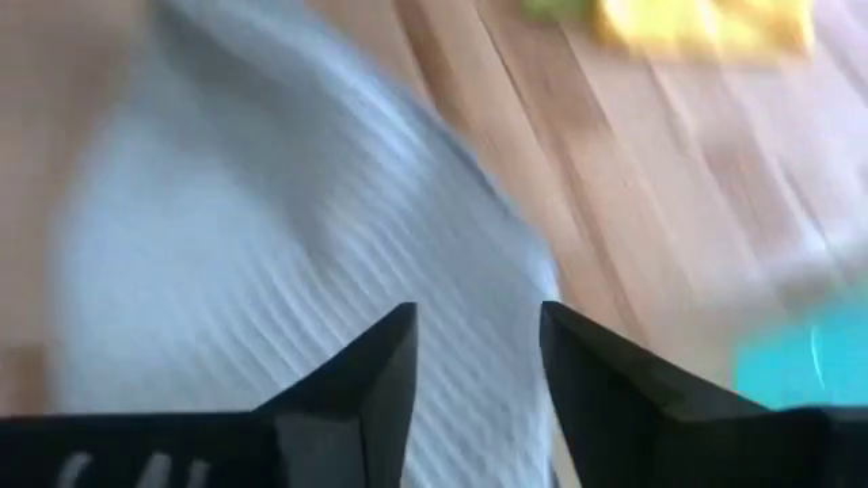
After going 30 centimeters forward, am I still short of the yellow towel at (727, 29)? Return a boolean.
False

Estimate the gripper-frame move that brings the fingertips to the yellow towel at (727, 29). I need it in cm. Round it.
17 centimeters right, then 9 centimeters up, then 20 centimeters forward.

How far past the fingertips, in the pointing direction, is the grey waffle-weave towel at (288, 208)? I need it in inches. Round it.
3 inches.

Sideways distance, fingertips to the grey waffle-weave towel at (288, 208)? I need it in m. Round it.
0.07 meters left.

